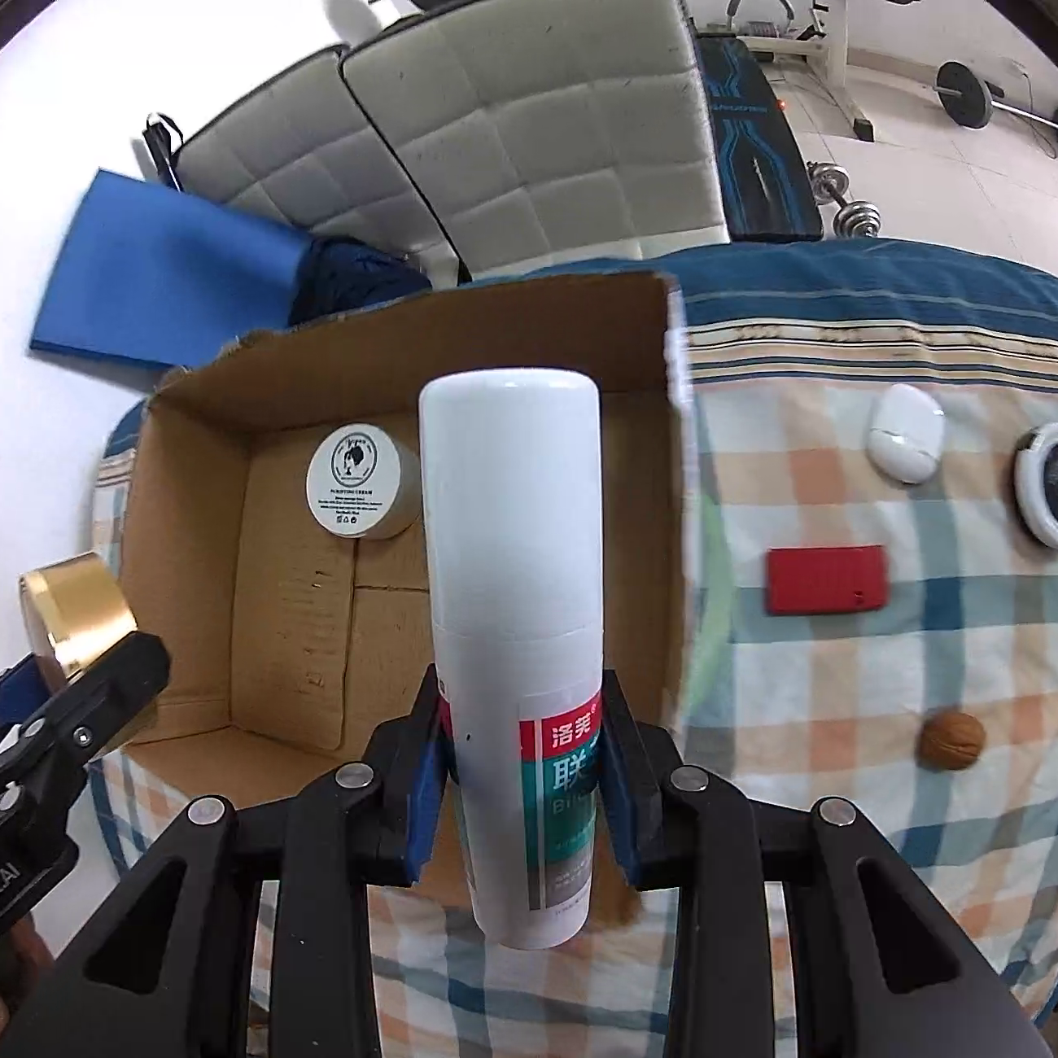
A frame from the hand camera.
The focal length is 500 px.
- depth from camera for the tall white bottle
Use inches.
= 3.3
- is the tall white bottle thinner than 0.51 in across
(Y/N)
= N
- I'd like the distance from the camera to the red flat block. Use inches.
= 9.5
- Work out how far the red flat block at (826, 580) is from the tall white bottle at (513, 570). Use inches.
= 9.2
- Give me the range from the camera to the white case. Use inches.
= 8.9
